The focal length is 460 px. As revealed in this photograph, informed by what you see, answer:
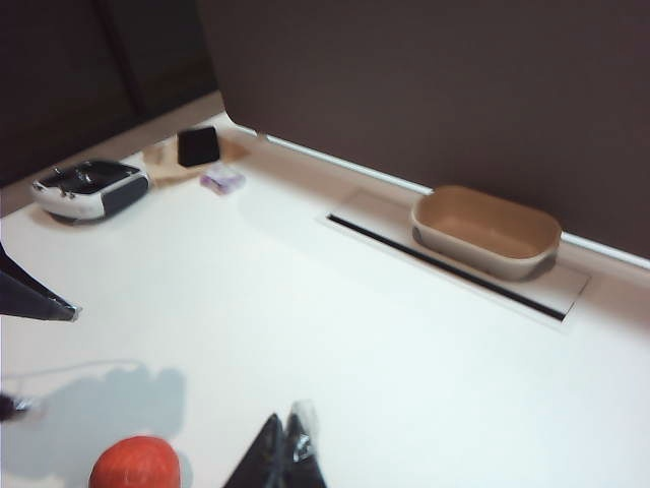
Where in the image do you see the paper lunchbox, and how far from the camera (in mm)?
[484, 231], 661 mm

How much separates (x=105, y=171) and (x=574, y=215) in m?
0.783

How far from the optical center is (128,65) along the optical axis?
115.85 inches

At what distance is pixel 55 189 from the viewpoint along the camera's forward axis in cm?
81.2

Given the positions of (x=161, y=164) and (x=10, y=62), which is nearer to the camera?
(x=161, y=164)

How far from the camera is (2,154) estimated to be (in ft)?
8.434

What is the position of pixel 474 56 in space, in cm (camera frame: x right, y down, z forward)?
(17.2, -22.2, 55.4)

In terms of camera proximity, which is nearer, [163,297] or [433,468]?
[433,468]

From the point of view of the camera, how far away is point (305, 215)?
76.0cm

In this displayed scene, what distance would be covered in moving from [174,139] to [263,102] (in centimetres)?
25.4

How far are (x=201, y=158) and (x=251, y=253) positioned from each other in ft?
1.114

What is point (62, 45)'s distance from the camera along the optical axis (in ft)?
8.661

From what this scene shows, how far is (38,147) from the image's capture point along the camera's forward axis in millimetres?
2705

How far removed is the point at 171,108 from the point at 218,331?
3.069 metres

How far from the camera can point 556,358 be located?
495mm

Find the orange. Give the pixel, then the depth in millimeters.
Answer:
(134, 465), 383 millimeters

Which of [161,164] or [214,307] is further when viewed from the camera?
[161,164]

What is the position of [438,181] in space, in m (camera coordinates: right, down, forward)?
(0.166, -0.094, 0.715)

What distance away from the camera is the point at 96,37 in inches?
109.45
